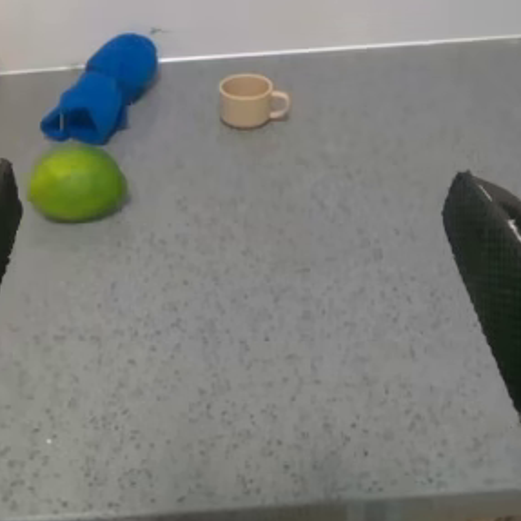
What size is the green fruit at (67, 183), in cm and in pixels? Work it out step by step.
Actual size ≈ 8.2 cm
Edges: (29, 183), (126, 183)
Size in the image = 126 − 29 = 97 px
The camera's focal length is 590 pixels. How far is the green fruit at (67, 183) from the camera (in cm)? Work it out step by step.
Distance from the camera = focal length × actual size ÷ size in the image = 590 × 8.2 ÷ 97 = 49.9 cm
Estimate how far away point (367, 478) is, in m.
0.339
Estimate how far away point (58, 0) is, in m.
0.703
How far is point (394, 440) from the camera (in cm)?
35.5
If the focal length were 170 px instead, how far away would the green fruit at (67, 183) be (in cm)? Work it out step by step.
Distance from the camera = focal length × actual size ÷ size in the image = 170 × 8.2 ÷ 97 = 14.4 cm
